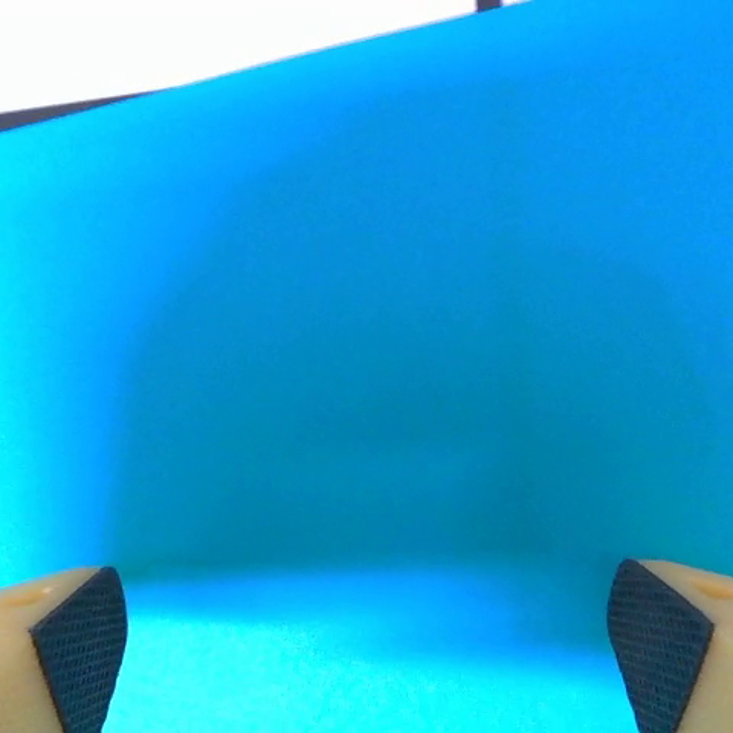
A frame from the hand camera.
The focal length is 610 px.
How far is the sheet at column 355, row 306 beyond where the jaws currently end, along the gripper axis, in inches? Close to 0.9 inches.
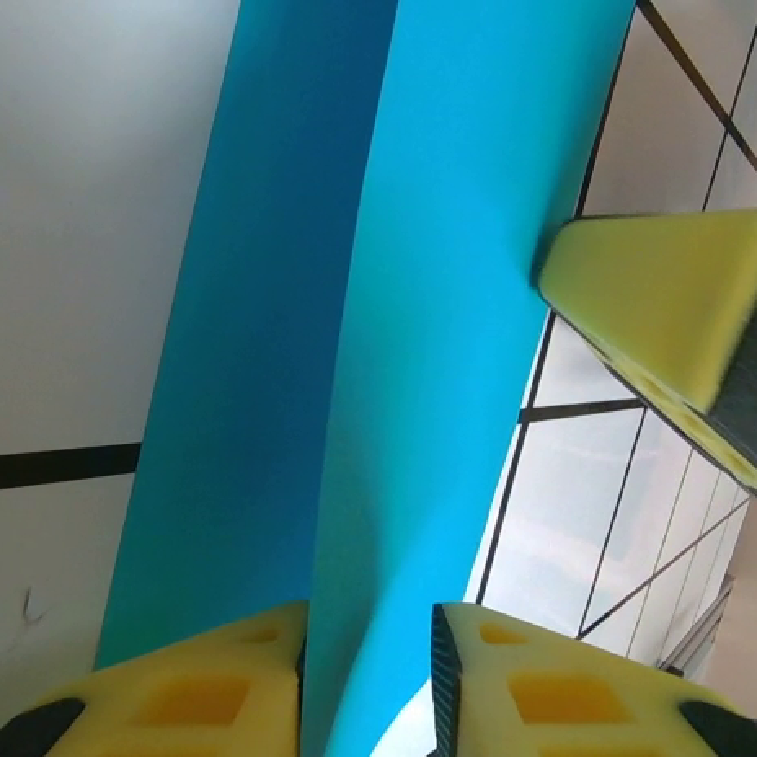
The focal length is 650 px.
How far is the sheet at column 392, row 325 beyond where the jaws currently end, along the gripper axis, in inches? Close to 0.9 inches.
